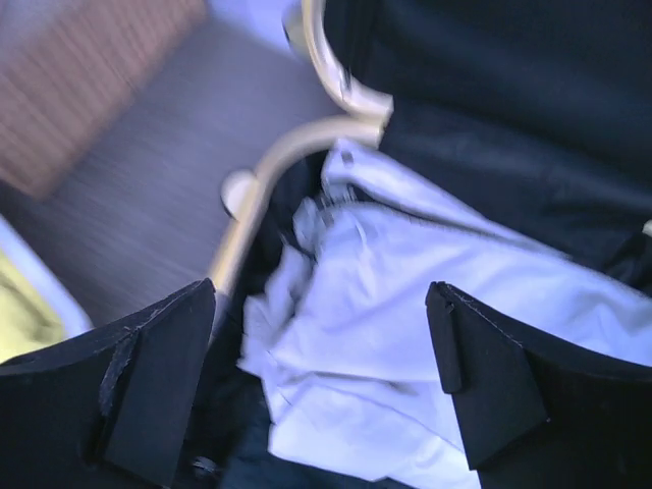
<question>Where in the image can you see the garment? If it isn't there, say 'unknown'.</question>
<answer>x=408, y=307</answer>
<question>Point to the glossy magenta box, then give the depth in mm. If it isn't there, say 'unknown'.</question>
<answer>unknown</answer>
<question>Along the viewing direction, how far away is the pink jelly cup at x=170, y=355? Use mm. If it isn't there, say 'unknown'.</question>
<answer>unknown</answer>
